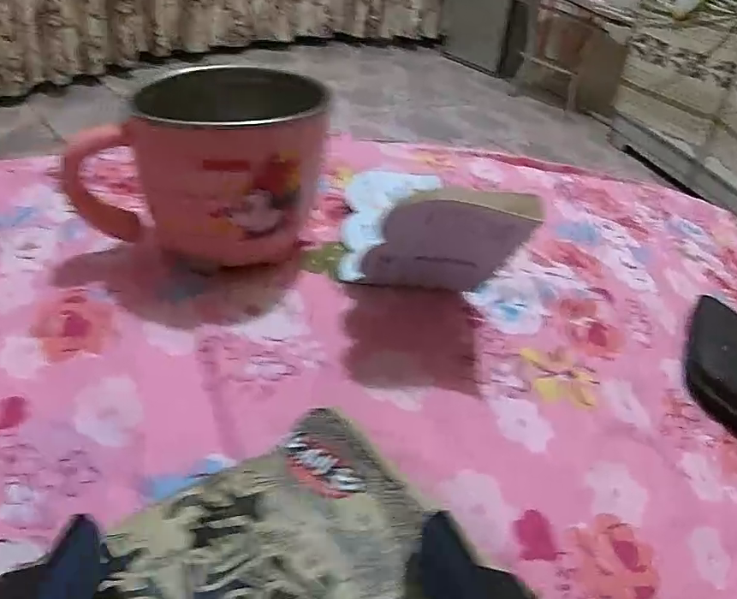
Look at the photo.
the surface at 683,258 distance to camera: 0.30m.
distance camera to the surface at 79,75: 1.82m.
the surface at 601,398 or the surface at 446,135 in front: The surface at 601,398.
straight-line distance the surface at 601,398 to the surface at 543,144: 1.85m.
camera range gap the surface at 543,144 over the surface at 502,560: 1.71m.
